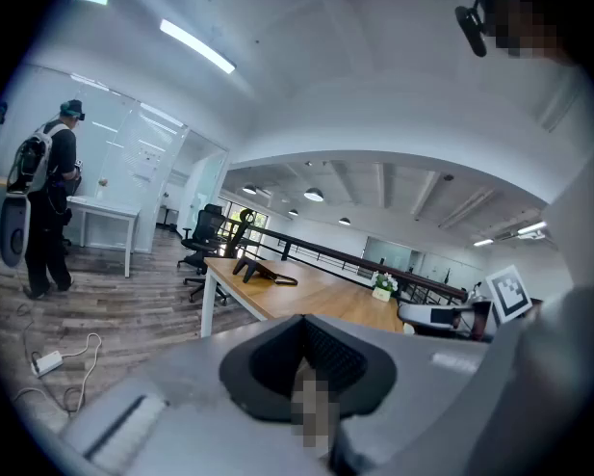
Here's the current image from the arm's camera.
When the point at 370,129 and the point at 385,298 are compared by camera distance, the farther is the point at 370,129.
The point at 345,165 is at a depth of 4.05 m.
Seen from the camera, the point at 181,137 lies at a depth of 1.88 m.
